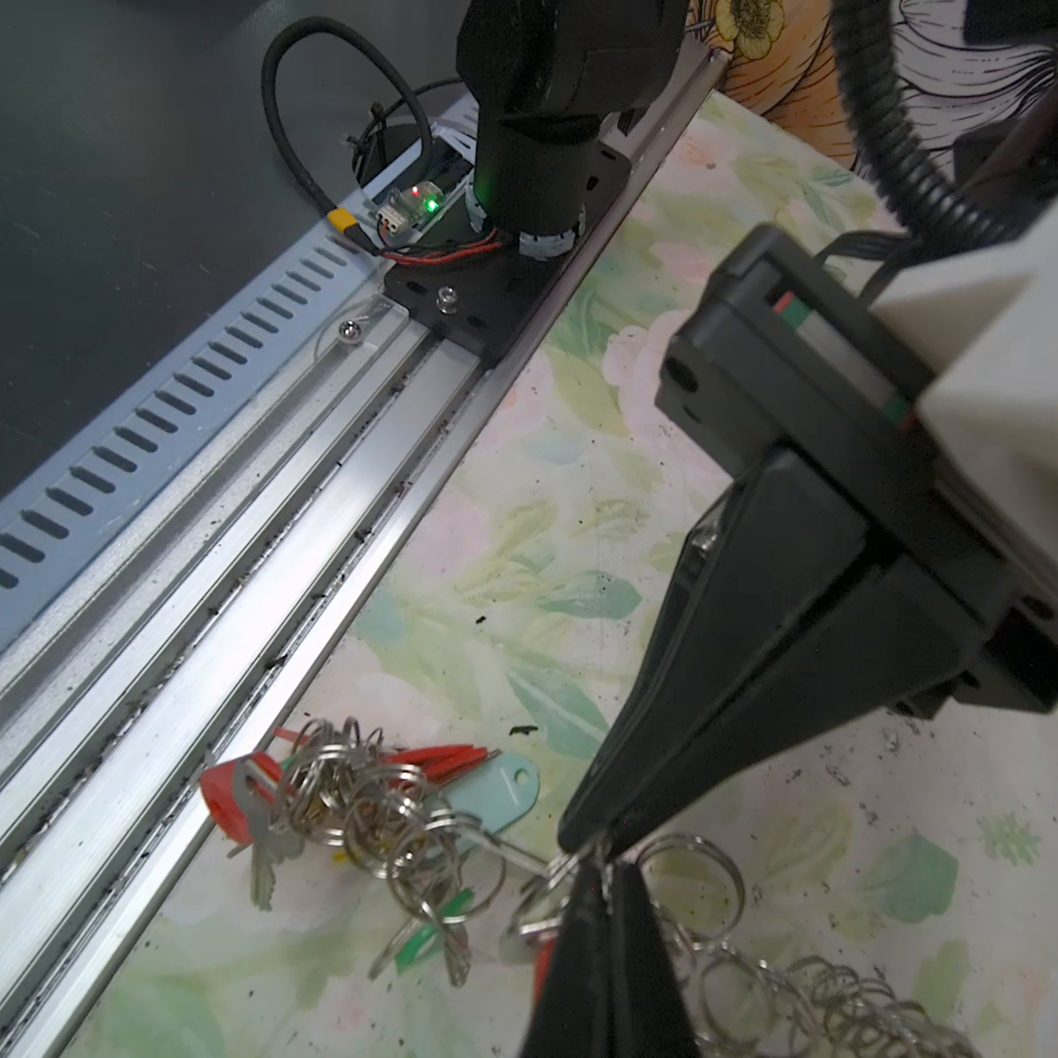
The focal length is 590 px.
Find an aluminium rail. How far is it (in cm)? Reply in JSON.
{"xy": [145, 733], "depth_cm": 20.8}
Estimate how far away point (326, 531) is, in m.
0.255
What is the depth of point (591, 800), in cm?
11.3
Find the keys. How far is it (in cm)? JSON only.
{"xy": [259, 860], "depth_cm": 19.3}
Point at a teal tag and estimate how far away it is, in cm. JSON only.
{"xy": [506, 787], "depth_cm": 23.0}
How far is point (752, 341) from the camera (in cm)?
9.8
